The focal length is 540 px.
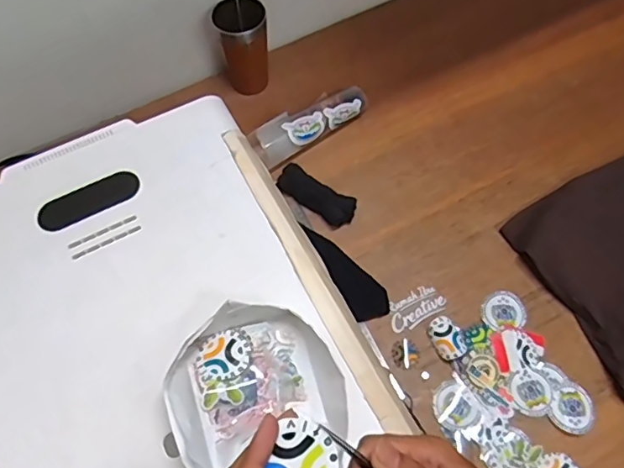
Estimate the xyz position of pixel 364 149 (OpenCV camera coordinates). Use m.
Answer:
(0.086, -0.139, 0.895)

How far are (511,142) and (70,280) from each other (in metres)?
0.693

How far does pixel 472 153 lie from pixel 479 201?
0.085m

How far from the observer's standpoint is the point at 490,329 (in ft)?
2.442

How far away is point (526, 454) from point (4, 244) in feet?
2.208

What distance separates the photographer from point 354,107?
0.884 meters

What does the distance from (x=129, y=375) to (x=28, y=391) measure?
99mm

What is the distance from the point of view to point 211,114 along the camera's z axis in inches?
27.70

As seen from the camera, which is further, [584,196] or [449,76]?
[449,76]

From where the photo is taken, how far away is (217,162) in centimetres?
67.0

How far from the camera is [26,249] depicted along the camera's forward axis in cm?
62.3

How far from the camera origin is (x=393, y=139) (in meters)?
0.900

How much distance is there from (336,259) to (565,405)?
1.170 ft

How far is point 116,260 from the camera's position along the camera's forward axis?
2.026 ft

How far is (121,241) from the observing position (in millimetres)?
629

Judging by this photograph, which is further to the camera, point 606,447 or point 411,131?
point 411,131

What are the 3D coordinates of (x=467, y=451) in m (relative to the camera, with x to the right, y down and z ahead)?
(0.195, 0.272, 0.681)

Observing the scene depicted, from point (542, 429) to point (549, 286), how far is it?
19.3cm

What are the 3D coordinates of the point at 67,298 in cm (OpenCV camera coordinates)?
(-26.7, 7.1, 59.4)

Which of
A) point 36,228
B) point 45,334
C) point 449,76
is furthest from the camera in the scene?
point 449,76

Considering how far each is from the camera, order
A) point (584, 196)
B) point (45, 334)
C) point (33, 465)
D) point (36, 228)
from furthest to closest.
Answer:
point (584, 196), point (36, 228), point (45, 334), point (33, 465)

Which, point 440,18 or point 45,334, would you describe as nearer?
point 45,334

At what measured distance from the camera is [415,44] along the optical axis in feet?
3.102
